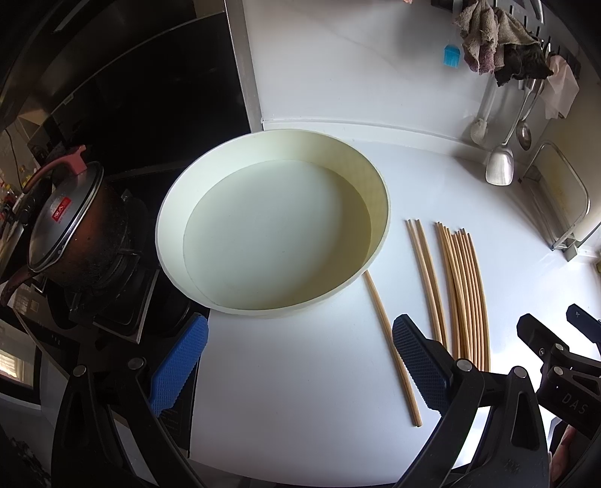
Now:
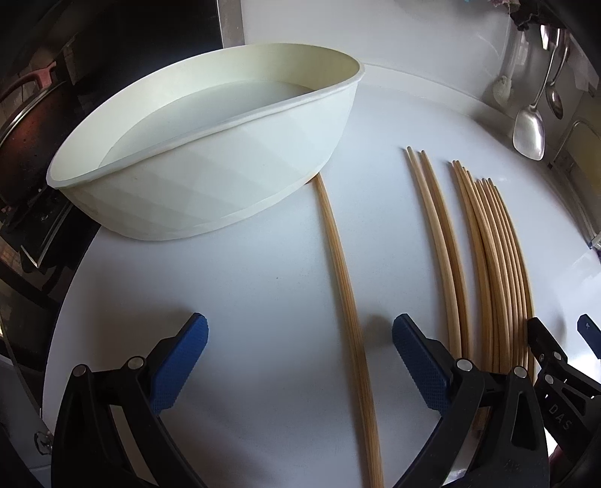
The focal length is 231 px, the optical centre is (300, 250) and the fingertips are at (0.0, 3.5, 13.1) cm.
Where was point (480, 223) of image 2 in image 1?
[453, 273]
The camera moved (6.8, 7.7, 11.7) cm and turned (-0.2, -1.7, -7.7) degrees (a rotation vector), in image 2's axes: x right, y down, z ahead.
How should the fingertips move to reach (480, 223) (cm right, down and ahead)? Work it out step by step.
Same point in image 1: (453, 273)
Lens distortion: too large to triangulate
Depth by eye ≈ 13.9 cm
Right of the camera ≈ 14.1 cm
Down from the camera ≈ -2.2 cm
Offset = (right, down, depth) - fingertips = (14.1, -2.2, 13.9) - (0.0, 3.5, 13.1) = (14.1, -5.7, 0.8) cm
If I closed now, would that point be between the fingertips? no
